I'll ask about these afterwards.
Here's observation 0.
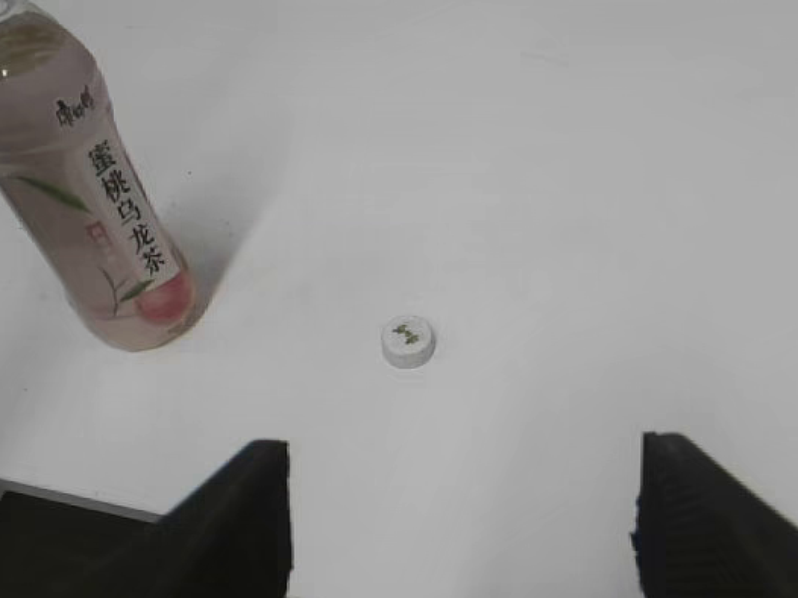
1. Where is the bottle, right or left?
left
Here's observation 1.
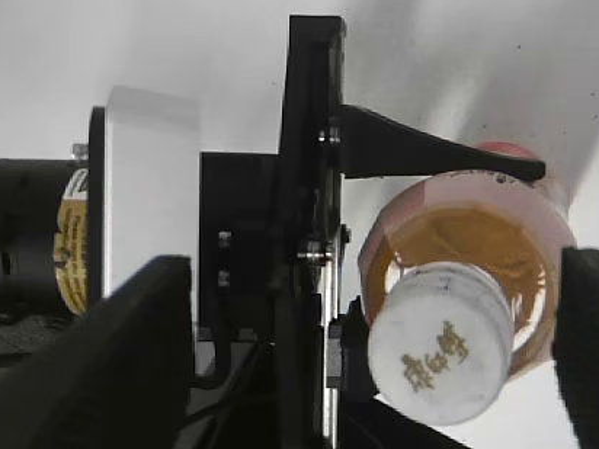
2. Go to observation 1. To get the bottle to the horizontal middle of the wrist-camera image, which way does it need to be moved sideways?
left
